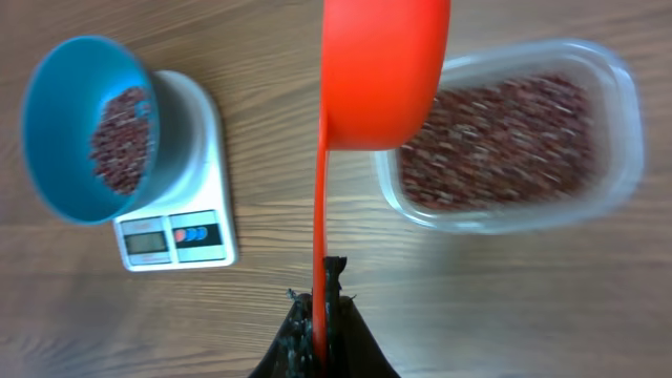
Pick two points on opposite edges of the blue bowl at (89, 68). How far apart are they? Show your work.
True span ≈ 16.7 cm
Edge pixels: (91, 36), (91, 223)
Span in pixels = 223 - 36 = 187 px
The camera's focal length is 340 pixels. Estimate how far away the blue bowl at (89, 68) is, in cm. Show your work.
Distance = focal length * true span / span in pixels = 340 * 16.7 / 187 = 30.4 cm
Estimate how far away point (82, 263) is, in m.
0.45
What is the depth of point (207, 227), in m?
0.36
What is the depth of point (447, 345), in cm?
30.8
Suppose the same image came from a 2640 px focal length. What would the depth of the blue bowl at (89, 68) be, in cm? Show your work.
Distance = focal length * true span / span in pixels = 2640 * 16.7 / 187 = 235.8 cm
